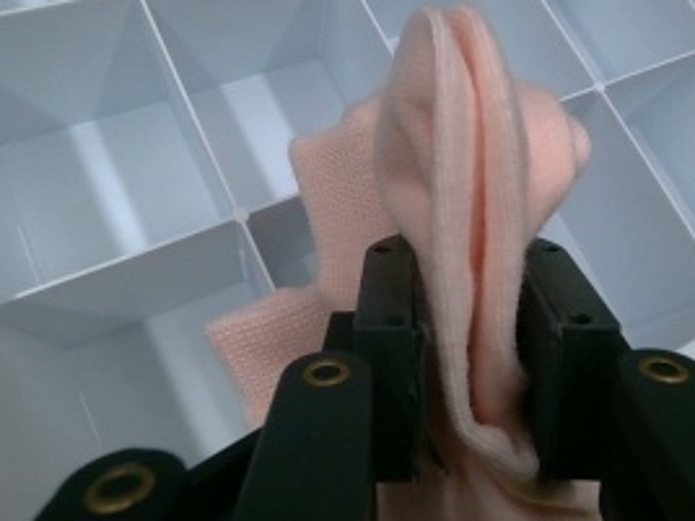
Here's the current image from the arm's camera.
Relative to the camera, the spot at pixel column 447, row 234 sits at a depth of 3.2 inches.
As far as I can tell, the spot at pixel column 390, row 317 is 3.0 inches from the camera.
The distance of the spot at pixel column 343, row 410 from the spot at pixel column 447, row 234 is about 1.3 inches.
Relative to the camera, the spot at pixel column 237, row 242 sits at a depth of 6.1 inches.
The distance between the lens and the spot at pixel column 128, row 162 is 7.9 inches.
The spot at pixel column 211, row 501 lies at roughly 2.5 inches from the camera.
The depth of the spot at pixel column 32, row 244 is 7.4 inches.
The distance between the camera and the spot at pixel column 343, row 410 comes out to 2.4 inches.
